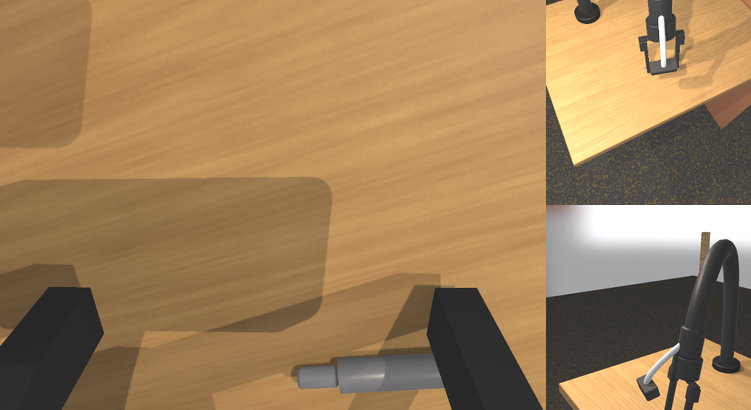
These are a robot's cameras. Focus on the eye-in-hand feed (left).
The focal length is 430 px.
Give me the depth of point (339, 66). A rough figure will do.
4 inches.
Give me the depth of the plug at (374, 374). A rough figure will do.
4 inches.
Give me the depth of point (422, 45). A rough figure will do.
4 inches.
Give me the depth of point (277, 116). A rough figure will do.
4 inches.
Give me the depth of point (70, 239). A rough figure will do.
5 inches.
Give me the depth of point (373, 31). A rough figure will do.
4 inches.
